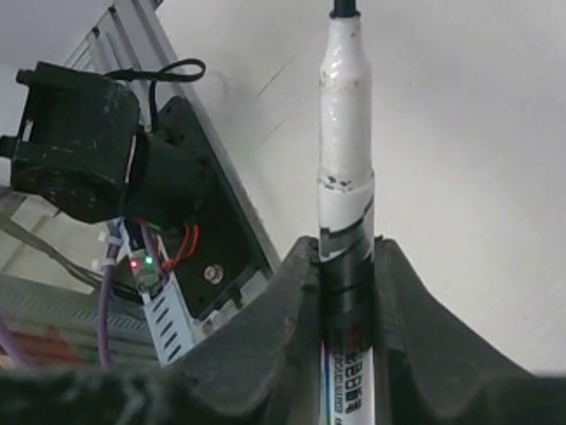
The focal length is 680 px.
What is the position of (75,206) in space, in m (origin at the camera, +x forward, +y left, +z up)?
(0.453, 0.132, 0.005)

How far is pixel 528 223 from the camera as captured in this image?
0.342 metres

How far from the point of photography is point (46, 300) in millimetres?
752

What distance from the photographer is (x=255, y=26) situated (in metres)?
0.558

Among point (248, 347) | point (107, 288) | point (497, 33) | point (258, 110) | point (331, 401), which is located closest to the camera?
point (248, 347)

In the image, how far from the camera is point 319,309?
115 millimetres

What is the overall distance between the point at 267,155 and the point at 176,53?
0.609 feet

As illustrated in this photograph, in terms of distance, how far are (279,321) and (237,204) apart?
39.9cm

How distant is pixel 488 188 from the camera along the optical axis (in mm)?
364

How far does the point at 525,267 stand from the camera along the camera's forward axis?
33.7 centimetres

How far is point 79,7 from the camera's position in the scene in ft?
2.406

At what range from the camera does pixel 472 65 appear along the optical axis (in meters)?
0.396

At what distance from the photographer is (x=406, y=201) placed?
1.314ft

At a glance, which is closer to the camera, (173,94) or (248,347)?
(248,347)

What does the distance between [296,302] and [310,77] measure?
0.404m

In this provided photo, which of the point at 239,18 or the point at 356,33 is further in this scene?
the point at 239,18

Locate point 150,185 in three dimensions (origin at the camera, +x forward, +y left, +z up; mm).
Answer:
(477, 89, 19)

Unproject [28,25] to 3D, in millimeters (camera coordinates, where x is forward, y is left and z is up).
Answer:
(725, 264, 196)

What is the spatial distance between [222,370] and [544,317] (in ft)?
0.920

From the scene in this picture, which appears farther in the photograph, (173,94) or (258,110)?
(173,94)

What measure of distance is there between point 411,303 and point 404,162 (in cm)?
31.6

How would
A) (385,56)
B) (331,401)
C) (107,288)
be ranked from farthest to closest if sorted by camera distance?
1. (107,288)
2. (385,56)
3. (331,401)

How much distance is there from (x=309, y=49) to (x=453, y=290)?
22.8cm
